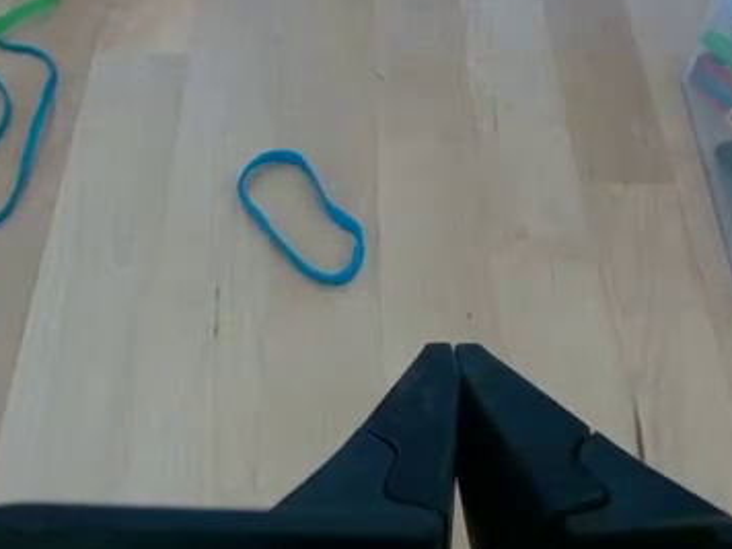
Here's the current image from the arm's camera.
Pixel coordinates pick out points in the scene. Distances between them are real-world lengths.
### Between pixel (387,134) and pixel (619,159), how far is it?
0.111 meters

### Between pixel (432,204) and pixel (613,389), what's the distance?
0.108 meters

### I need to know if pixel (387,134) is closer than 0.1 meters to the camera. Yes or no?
no

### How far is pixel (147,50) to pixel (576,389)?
0.257 meters

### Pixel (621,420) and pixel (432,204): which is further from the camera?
pixel (432,204)

